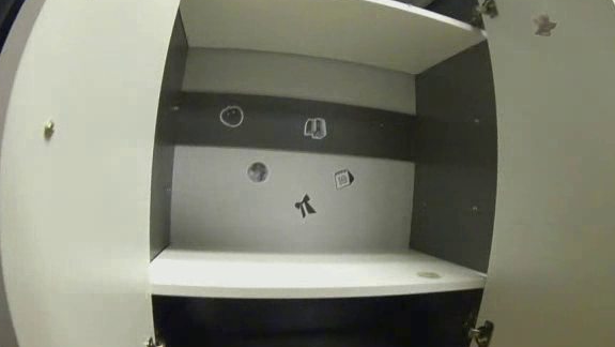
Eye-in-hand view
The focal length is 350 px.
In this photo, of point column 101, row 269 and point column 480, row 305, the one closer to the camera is point column 101, row 269.
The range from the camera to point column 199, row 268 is 0.42 m.
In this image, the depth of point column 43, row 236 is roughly 0.13 m.
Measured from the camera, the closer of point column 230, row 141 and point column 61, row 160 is point column 61, row 160.
